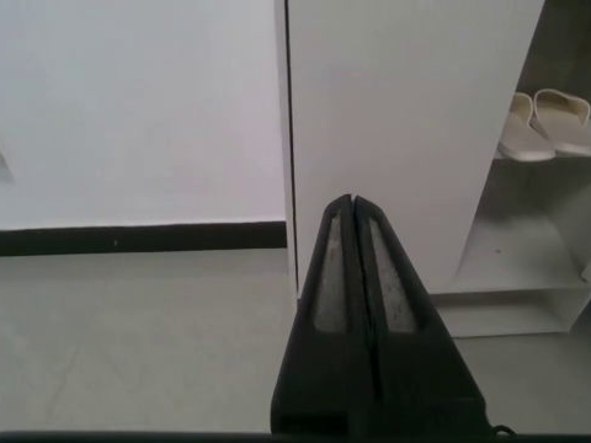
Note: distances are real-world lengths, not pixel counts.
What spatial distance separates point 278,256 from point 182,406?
36.7 cm

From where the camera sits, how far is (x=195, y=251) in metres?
0.95

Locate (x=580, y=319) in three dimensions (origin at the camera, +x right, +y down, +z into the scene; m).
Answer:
(0.588, 0.202, 0.794)

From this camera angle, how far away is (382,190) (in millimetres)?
514

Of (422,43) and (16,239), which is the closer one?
(422,43)

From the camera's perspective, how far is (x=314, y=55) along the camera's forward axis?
0.40 meters

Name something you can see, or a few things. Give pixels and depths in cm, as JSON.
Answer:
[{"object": "bottom shelf", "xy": [518, 257], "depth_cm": 71.2}]

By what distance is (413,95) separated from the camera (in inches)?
17.21

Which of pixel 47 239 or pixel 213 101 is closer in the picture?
pixel 213 101

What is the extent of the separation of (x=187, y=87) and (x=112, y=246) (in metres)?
0.42

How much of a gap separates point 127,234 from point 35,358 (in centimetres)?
29.0

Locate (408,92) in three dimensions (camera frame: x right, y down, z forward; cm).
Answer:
(12.2, -14.0, 43.4)

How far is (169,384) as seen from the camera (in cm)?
71.6

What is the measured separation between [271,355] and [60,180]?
0.55m

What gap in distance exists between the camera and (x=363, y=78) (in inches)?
16.57

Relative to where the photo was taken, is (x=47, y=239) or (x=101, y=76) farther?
(x=47, y=239)

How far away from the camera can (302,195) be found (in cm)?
50.9

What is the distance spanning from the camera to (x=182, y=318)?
32.23 inches
